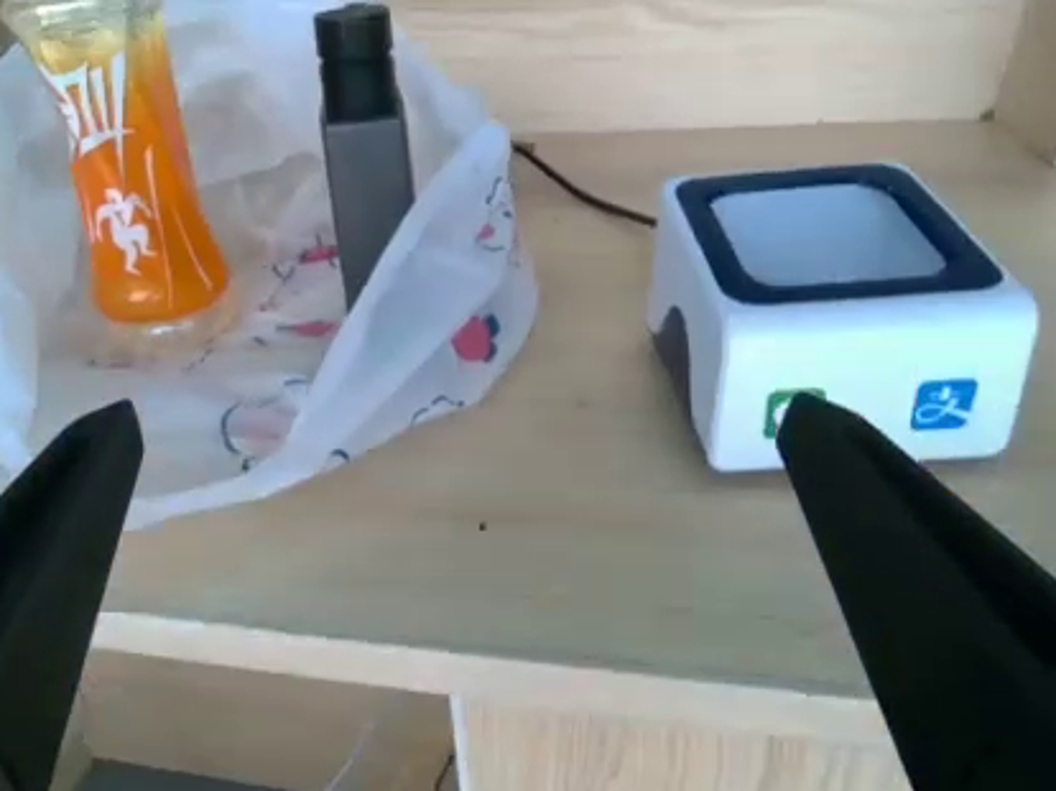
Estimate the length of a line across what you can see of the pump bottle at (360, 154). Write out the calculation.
True size ≈ 3.5 cm
Endpoints: (324, 159), (405, 149)
Size in the image = √((405 − 324)² + (159 − 149)²) = 82 px
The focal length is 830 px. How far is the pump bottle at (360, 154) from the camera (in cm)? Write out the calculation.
Distance = focal length × true size ÷ size in the image = 830 × 3.5 ÷ 82 = 35.4 cm
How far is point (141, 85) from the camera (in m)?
0.358
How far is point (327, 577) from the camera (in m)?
0.288
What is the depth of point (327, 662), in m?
0.270
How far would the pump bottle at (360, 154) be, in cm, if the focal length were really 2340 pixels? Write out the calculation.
Distance = focal length × true size ÷ size in the image = 2340 × 3.5 ÷ 82 = 99.9 cm
